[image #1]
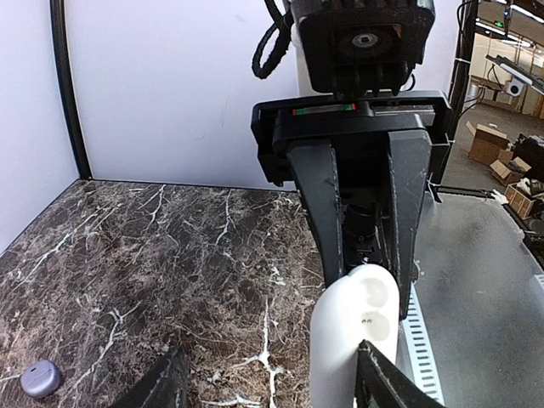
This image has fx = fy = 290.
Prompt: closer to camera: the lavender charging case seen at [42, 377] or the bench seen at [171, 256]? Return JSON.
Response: {"estimate": "lavender charging case"}

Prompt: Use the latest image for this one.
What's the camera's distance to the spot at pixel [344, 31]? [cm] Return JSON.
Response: {"estimate_cm": 7}

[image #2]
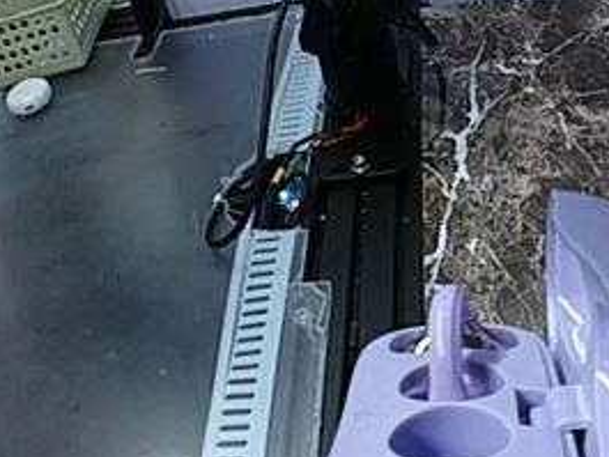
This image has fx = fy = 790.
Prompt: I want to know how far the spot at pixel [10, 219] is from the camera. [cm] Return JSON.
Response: {"estimate_cm": 65}

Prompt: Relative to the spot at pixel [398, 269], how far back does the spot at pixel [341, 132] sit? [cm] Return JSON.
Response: {"estimate_cm": 10}

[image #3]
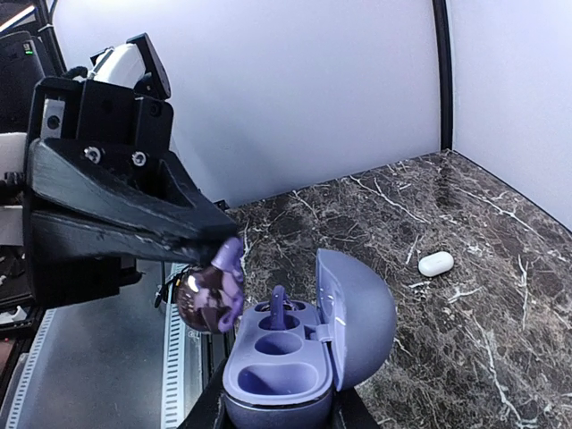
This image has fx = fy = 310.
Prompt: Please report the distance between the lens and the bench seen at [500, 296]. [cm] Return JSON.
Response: {"estimate_cm": 40}

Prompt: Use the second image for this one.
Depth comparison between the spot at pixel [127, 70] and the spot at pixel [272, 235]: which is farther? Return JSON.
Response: {"estimate": "spot at pixel [127, 70]"}

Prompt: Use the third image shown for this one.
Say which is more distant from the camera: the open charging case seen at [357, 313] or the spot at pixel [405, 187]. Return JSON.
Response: {"estimate": "spot at pixel [405, 187]"}

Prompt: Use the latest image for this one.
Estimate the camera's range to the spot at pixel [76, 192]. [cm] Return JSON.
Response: {"estimate_cm": 8}

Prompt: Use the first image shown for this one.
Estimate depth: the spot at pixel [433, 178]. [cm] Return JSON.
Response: {"estimate_cm": 69}

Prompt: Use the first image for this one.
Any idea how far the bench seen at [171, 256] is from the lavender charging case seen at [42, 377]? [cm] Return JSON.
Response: {"estimate_cm": 30}

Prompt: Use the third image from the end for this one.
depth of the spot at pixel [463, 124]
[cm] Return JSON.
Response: {"estimate_cm": 367}

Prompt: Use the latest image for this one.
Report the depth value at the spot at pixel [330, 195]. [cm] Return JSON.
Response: {"estimate_cm": 76}

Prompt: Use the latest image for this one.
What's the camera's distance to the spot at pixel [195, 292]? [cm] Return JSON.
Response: {"estimate_cm": 7}

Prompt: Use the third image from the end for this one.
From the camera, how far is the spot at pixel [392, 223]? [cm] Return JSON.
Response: {"estimate_cm": 11}

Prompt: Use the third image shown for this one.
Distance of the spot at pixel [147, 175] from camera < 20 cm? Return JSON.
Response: {"estimate": true}

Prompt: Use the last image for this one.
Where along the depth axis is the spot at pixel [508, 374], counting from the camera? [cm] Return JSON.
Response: {"estimate_cm": 29}

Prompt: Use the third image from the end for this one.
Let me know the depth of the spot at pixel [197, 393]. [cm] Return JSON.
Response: {"estimate_cm": 30}

